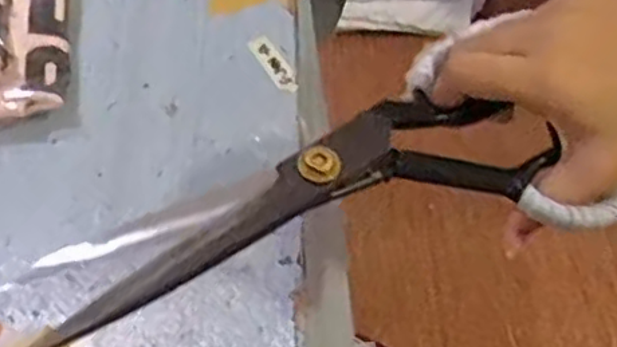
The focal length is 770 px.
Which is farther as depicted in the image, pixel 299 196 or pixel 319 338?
pixel 319 338

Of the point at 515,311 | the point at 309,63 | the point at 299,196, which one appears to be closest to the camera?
the point at 299,196

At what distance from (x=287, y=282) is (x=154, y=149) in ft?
0.495

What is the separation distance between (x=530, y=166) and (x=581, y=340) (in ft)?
2.929

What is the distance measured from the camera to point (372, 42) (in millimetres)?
1566

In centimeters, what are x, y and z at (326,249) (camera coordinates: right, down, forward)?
(1.3, 5.5, 54.7)

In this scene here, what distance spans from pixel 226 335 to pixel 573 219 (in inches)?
9.10

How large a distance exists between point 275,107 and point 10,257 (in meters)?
0.211

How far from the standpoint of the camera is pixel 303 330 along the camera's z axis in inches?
18.49

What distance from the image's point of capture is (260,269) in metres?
0.499

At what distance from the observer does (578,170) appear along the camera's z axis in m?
0.335

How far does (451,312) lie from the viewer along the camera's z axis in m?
1.169

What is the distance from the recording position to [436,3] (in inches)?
60.11

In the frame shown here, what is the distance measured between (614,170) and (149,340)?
0.290m

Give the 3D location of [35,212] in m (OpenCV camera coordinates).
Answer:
(-0.188, 0.027, 0.534)

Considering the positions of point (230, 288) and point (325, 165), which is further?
point (230, 288)

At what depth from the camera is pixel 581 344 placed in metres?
1.135

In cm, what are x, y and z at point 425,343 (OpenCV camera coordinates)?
(18.4, 26.8, 119.2)

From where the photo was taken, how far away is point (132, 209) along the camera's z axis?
533 millimetres

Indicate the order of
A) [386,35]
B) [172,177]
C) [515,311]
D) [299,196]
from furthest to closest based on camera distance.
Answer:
[386,35] → [515,311] → [172,177] → [299,196]

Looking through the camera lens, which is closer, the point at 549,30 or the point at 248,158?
the point at 549,30

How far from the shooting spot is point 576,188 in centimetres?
34.0

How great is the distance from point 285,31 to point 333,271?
0.666 ft
